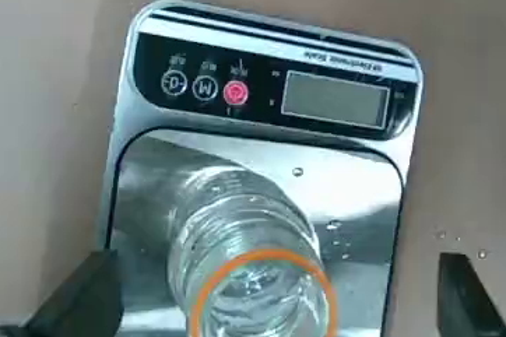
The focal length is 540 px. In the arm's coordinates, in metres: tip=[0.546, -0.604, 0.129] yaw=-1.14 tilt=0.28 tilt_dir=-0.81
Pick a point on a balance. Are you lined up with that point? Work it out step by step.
Balance: pixel (263, 133)
Spot straight below the gripper: (253, 214)
Offset right in the picture: about 0.012 m
Offset up in the picture: about 0.025 m
Picture right, in the arm's axes = (cos(yaw), sin(yaw)) = (cos(-1.14), sin(-1.14)) = (0.418, -0.909)
Picture up, in the arm's axes = (-sin(yaw), cos(yaw)) = (0.909, 0.418)
Move = offset right * picture right + offset up * picture up = 0.012 * (0.418, -0.909) + 0.025 * (0.909, 0.418) = (0.028, 0.000) m
Goal = tip + move = (0.546, -0.604) + (0.028, 0.000) = (0.574, -0.604) m
Distance to move = sqrt(0.028^2 + 0.000^2) = 0.028 m
Lined up (within 0.02 m)? 0.028 >= 0.02, so no
